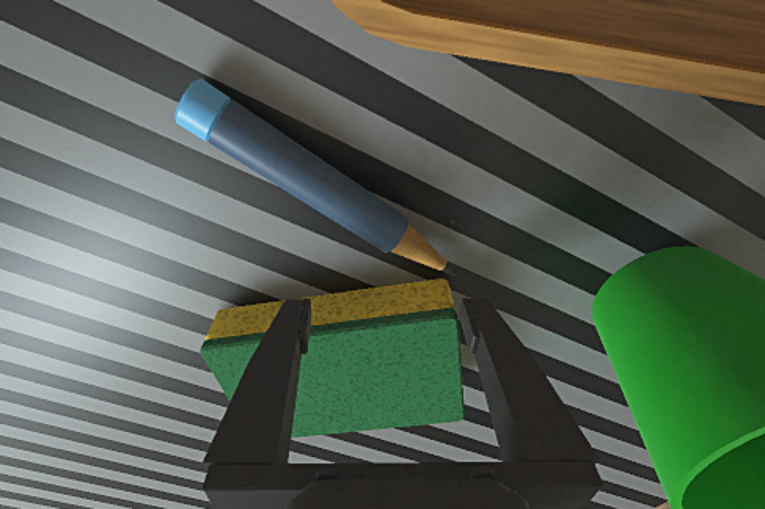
right of the claw: the marker? Write 1 for yes and 0 for no.
0
Say how far the tool tip is from the cup. Give it in centimeters.
9.6 cm
Determine if the end effector, advanced 4 cm along its pointing direction, would still be short of point (x=371, y=84). Write 1 for yes and 0 for no.
0
Along the approach direction, how far must the gripper still advance to reach point (x=198, y=368) in centimeters?
2.2 cm
Robot, how far forward along the approach axis is the marker from your fingertips in centimeters?
1.1 cm
